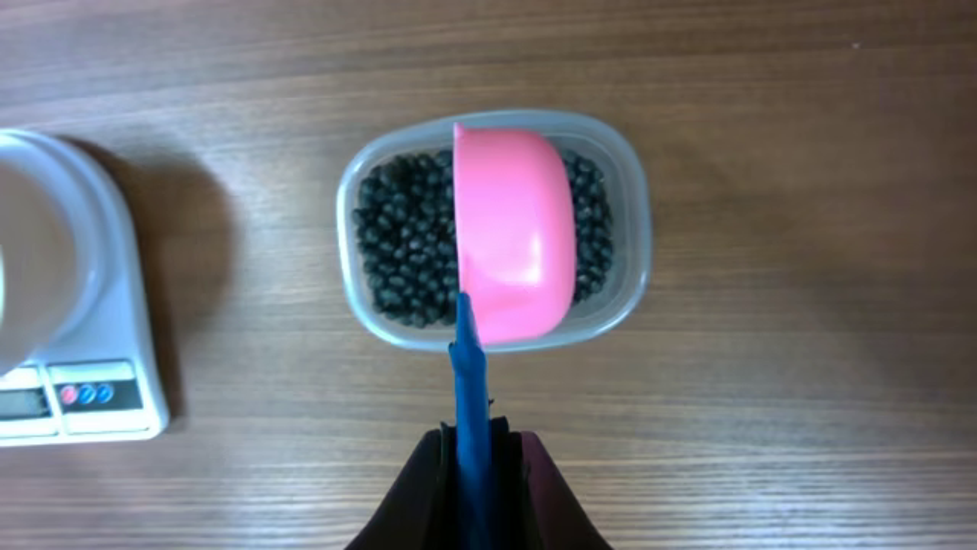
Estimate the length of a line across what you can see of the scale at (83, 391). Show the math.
Actual span ≈ 20.4 cm
Edge pixels: (84, 153), (84, 440)
Apparent span = 440 − 153 = 287 px
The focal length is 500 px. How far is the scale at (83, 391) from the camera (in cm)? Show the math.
Distance = focal length × actual span / apparent span = 500 × 20.4 / 287 = 35.5 cm
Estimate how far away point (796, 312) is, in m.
0.313
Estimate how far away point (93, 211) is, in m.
0.319
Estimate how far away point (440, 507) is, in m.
0.070
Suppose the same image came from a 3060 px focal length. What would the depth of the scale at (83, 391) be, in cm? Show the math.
Distance = focal length × actual span / apparent span = 3060 × 20.4 / 287 = 217.5 cm
